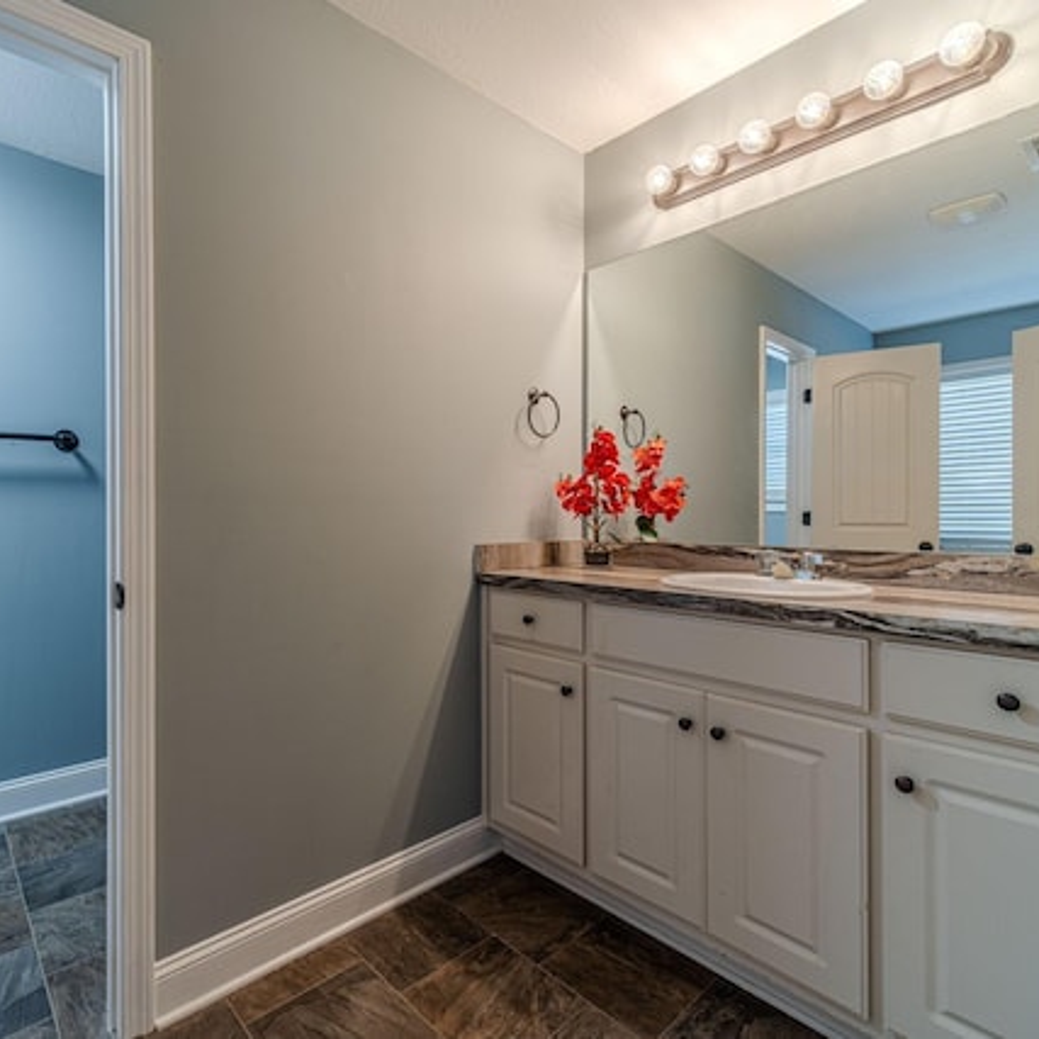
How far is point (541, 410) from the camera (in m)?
2.03
